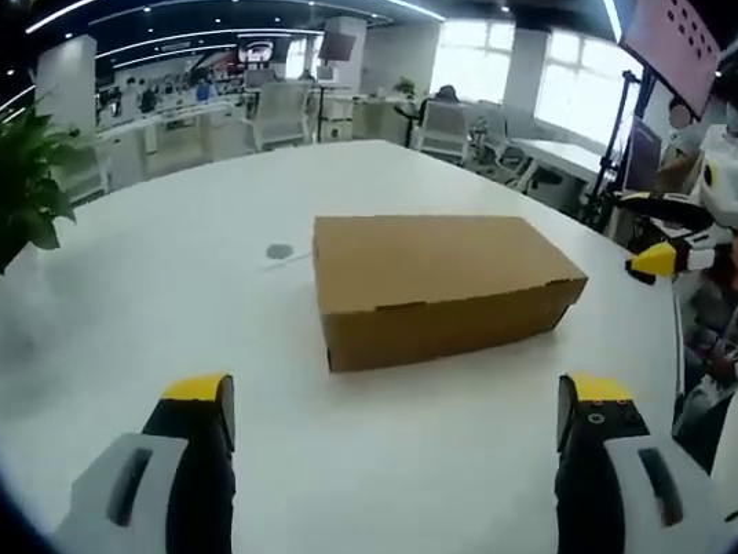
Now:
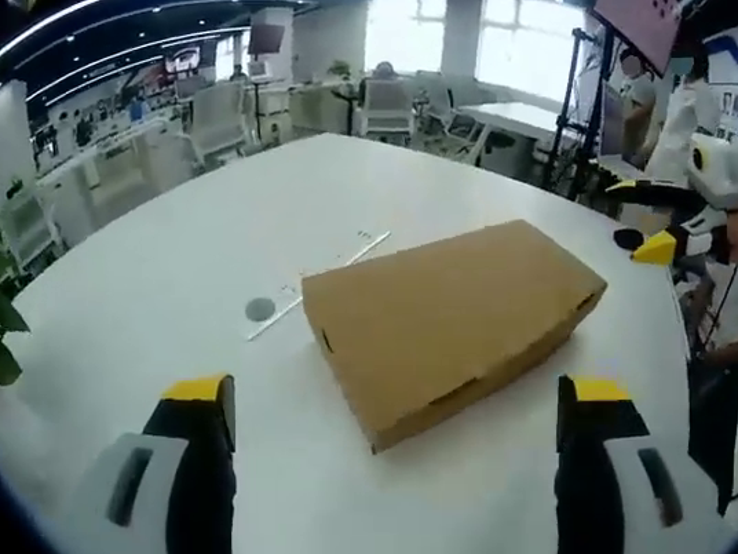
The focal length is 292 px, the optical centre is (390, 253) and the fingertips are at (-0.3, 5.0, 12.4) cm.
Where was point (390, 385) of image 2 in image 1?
[354, 290]
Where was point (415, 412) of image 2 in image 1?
[364, 313]
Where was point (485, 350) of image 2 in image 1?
[445, 288]
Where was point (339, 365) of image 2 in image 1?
[320, 271]
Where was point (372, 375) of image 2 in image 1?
[343, 281]
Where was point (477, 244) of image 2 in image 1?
[469, 224]
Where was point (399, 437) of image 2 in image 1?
[368, 363]
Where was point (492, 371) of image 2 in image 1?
[444, 302]
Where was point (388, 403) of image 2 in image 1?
[348, 300]
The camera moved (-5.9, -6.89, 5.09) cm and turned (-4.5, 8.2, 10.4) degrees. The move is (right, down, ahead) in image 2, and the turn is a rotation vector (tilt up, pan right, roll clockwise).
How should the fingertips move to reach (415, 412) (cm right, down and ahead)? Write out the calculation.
In image 1: (364, 313)
Lens distortion: too large to triangulate
Estimated depth ≈ 16.7 cm
Right of the camera ≈ 1.6 cm
Down from the camera ≈ 10.2 cm
Offset = (right, down, depth) - fingertips = (1.6, 10.2, 16.7) - (-0.3, 5.0, 12.4) = (1.9, 5.2, 4.3) cm
Between the fingers? no
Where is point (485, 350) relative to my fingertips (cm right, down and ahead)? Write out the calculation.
In image 1: (445, 288)
Lens distortion: too large to triangulate
Estimated depth ≈ 20.6 cm
Right of the camera ≈ 7.2 cm
Down from the camera ≈ 7.4 cm
Offset = (right, down, depth) - fingertips = (7.2, 7.4, 20.6) - (-0.3, 5.0, 12.4) = (7.5, 2.4, 8.2) cm
Between the fingers? no
